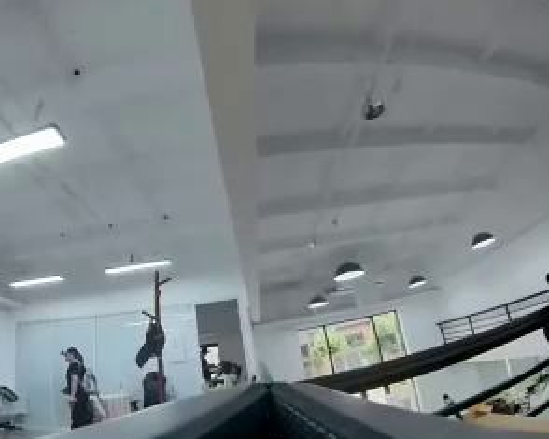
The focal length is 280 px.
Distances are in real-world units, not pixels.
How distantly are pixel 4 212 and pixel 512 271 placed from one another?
911.3 cm

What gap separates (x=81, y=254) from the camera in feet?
14.79

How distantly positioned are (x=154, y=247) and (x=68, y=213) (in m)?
1.61

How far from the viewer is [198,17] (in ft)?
2.69

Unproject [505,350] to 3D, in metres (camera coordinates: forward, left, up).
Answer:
(4.877, -5.178, -2.764)

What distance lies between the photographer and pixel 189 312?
15.694 feet

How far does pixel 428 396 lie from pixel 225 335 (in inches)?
193.55

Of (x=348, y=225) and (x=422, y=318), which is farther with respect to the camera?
(x=422, y=318)

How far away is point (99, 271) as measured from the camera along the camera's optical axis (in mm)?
4723

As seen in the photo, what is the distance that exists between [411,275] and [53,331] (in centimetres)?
823.7

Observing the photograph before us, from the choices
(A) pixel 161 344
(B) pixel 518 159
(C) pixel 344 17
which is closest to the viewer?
(A) pixel 161 344

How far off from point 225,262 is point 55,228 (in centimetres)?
294.0

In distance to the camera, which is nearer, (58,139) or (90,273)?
(58,139)

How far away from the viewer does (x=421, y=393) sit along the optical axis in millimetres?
5306

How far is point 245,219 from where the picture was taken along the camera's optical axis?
7.201ft

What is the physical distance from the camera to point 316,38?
222.6cm

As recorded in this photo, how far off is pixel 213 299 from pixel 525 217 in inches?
253.09

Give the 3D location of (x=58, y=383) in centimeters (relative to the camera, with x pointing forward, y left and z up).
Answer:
(377.7, 390.3, -288.6)

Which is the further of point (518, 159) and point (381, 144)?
point (518, 159)

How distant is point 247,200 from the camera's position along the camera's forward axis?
1.95 meters

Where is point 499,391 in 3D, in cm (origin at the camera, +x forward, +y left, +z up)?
(74.9, -81.9, -59.2)

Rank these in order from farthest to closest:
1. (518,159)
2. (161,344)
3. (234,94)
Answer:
(518,159) > (161,344) > (234,94)

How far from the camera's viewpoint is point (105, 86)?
7.147 feet
